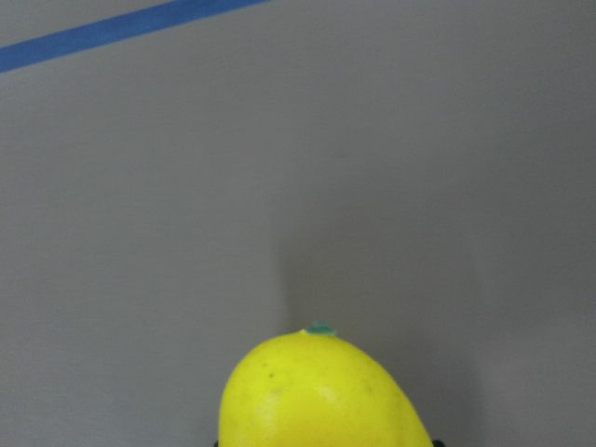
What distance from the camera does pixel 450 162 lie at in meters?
0.179

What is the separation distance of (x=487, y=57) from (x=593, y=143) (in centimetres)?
5.7

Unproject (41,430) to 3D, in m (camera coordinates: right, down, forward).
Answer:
(-0.110, 0.088, 0.185)

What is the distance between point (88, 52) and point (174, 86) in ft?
0.130

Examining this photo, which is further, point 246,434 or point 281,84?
point 281,84

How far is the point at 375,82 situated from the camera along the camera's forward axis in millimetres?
179

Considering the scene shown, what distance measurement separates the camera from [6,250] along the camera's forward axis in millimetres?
183

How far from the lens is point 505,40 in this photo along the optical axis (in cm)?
18.0

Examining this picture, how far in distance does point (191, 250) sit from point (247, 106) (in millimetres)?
65

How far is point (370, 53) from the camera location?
0.179 m

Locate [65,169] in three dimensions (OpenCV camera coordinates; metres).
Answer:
(-0.098, -0.024, 0.183)

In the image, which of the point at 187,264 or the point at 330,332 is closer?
the point at 330,332

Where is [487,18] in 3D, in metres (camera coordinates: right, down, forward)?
(0.079, -0.086, 0.180)

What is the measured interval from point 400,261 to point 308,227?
0.040 metres

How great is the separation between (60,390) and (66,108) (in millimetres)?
120

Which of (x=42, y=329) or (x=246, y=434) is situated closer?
(x=246, y=434)

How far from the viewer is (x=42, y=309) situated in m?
0.183

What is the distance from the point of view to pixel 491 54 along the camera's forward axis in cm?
18.0

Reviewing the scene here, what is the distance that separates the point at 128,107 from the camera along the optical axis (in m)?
0.182

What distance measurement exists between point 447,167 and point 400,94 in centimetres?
3.6

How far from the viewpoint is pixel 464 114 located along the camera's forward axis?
0.179 m
